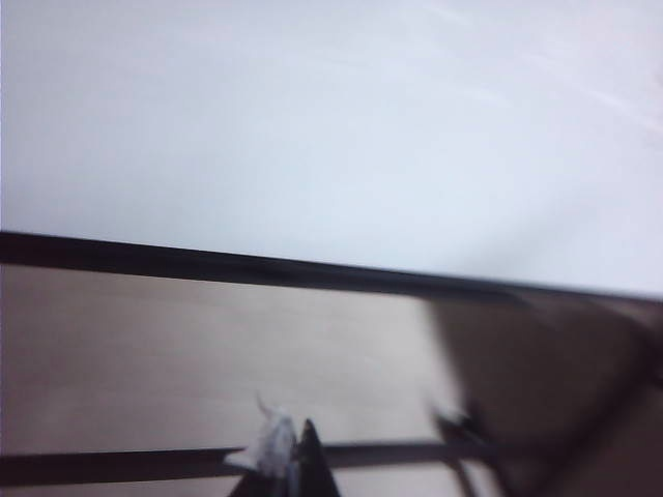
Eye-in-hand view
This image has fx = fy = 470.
1. What side-to-side motion aligns the claw with the white tuft near (271, 444)?
3 mm left
2. Depth estimate for the white tuft near (271, 444), please.
about 86 mm
